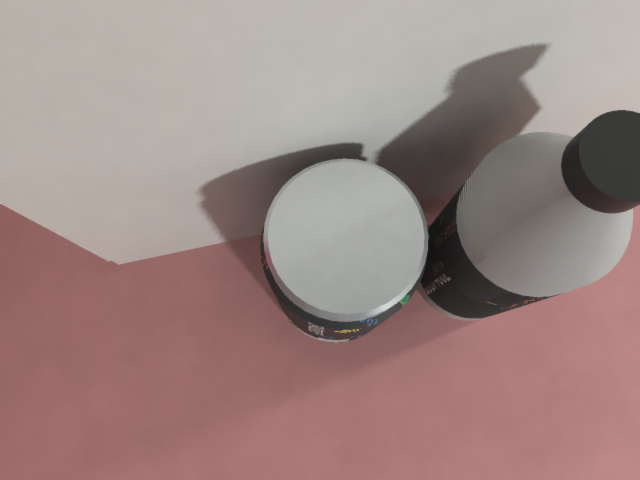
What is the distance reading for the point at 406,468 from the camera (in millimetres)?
340

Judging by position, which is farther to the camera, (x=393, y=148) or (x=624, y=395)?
(x=624, y=395)

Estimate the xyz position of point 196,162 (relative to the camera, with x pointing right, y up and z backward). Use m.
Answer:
(-0.051, 0.032, -0.235)

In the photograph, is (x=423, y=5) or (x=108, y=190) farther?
(x=108, y=190)

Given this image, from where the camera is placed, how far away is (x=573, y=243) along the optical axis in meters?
0.205

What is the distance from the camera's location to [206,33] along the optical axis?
0.501 ft

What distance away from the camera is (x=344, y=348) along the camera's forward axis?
0.355 meters

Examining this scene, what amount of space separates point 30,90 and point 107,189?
8.4cm

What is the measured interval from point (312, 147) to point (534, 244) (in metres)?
0.099

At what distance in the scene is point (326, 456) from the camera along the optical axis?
0.341 m

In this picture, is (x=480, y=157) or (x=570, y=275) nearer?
(x=570, y=275)

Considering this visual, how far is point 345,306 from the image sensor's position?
0.746 feet

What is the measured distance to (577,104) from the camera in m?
0.268

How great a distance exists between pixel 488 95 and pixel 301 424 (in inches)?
8.57

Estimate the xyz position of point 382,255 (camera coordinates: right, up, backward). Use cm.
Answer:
(2.5, -0.6, -23.2)

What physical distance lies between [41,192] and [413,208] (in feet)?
0.493

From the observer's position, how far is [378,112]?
227mm
